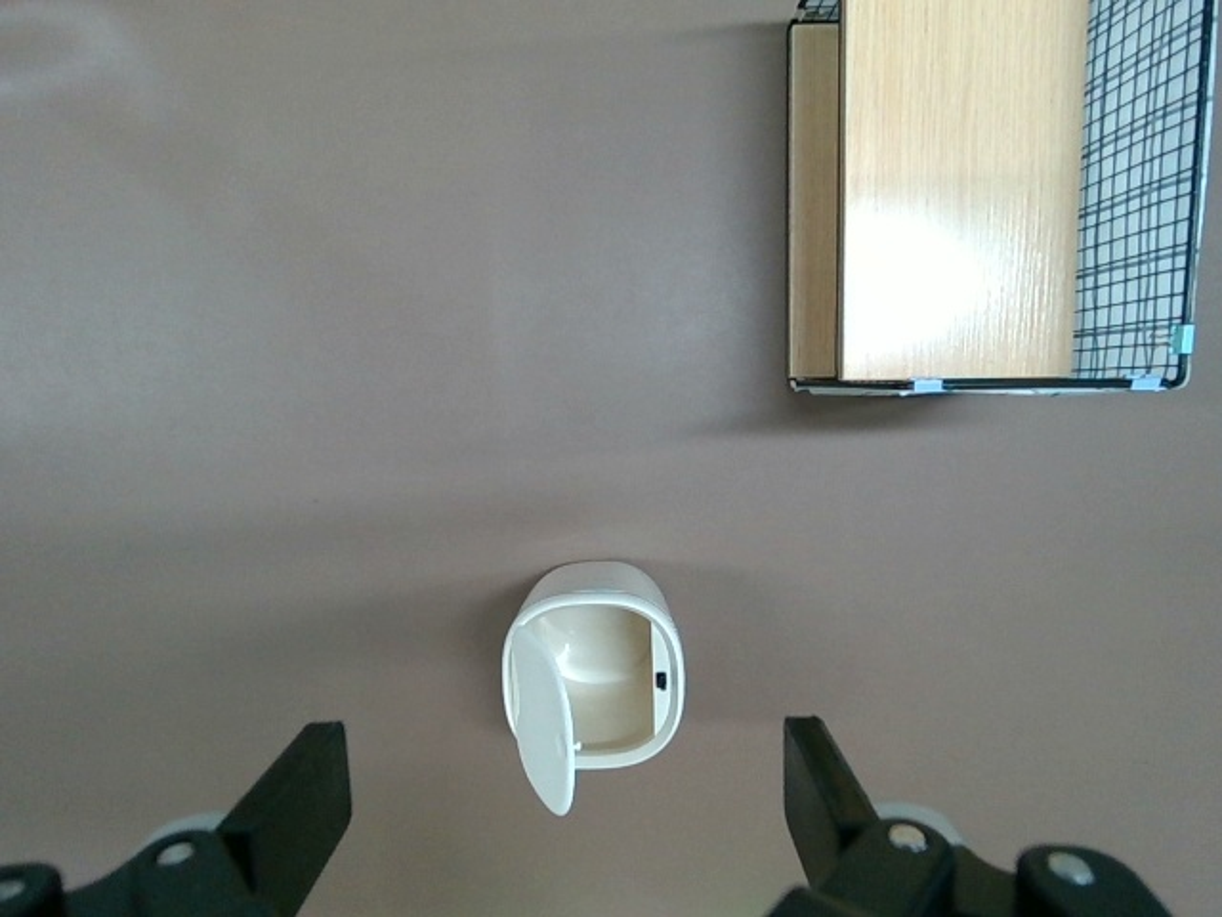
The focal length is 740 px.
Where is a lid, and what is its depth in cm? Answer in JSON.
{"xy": [545, 711], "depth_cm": 53.3}
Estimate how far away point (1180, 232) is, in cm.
39.9
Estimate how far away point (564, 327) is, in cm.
64.3
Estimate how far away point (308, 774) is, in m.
0.121
